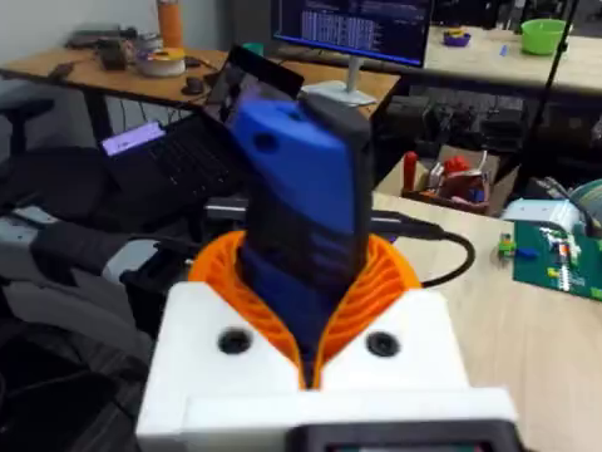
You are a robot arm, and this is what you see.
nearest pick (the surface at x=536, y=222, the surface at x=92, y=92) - The surface at x=536, y=222.
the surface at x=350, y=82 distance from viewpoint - 1.59 metres.
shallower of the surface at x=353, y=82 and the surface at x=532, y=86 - The surface at x=353, y=82.
